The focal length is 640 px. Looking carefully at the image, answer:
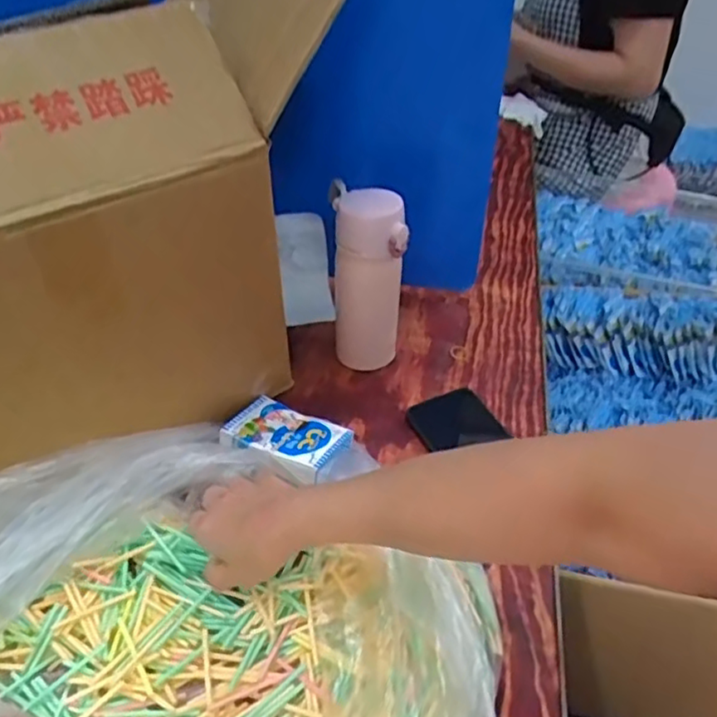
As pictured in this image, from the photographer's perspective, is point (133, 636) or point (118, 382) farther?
point (118, 382)

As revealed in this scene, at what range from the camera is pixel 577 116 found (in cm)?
144.8

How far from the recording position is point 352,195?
623 millimetres

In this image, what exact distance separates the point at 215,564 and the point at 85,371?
0.179 meters

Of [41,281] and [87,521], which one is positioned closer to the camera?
[41,281]

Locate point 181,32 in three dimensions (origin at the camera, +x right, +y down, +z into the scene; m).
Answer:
(-0.138, -0.254, 0.502)

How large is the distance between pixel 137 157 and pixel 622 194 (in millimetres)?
1224

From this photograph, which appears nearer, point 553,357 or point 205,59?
point 205,59

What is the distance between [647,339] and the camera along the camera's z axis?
0.966 meters

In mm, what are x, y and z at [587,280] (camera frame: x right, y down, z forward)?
(381, -131, 1076)

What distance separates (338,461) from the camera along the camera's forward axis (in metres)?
0.580

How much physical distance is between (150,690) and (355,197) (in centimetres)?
44.5

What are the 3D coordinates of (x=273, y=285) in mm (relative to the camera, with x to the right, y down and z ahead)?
(-78, -67, 588)

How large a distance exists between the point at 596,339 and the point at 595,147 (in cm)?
65.1

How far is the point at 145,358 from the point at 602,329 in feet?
2.272

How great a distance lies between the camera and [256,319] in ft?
1.943

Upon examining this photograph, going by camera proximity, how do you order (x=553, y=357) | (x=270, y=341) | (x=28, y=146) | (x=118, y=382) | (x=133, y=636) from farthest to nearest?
(x=553, y=357), (x=270, y=341), (x=118, y=382), (x=133, y=636), (x=28, y=146)

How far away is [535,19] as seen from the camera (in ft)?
4.978

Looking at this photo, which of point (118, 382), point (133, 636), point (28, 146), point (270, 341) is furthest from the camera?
point (270, 341)

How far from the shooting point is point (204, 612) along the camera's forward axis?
0.492m

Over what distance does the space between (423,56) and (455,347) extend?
0.379 m

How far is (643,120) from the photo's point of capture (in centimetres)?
147.6

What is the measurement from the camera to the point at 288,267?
0.831m
